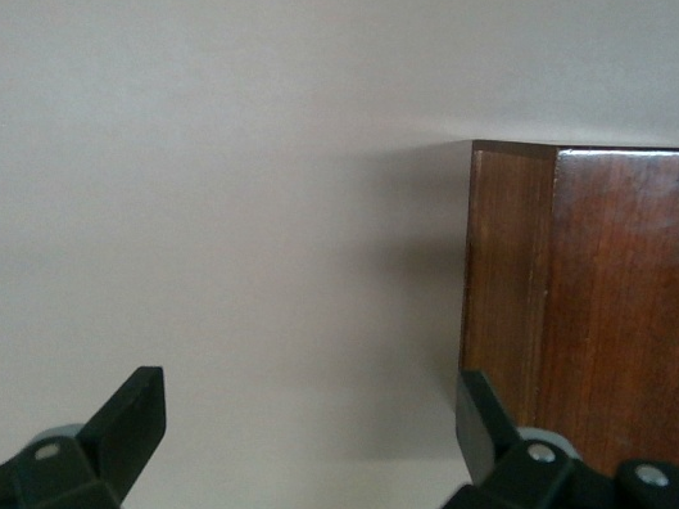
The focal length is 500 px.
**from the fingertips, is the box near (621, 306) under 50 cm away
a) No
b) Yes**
b

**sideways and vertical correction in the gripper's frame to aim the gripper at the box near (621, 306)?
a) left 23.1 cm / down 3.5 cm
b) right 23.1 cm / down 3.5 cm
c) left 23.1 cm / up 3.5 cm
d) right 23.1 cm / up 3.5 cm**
b

